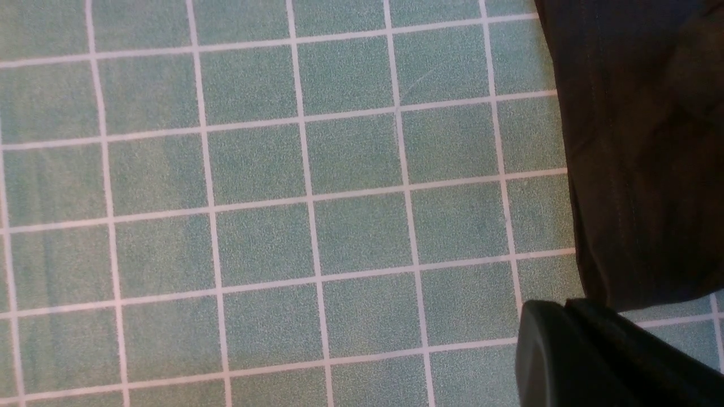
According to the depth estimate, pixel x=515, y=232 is 0.252 meters from the camera.
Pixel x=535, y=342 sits 0.103 meters from the camera.
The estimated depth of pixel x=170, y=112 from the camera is 0.251 meters.
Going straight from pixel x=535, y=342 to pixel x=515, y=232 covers 0.155 meters.
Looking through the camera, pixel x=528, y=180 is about 0.254 meters away.
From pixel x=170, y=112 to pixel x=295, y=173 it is 0.068 meters.
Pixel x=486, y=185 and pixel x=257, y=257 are 0.118 meters apart.
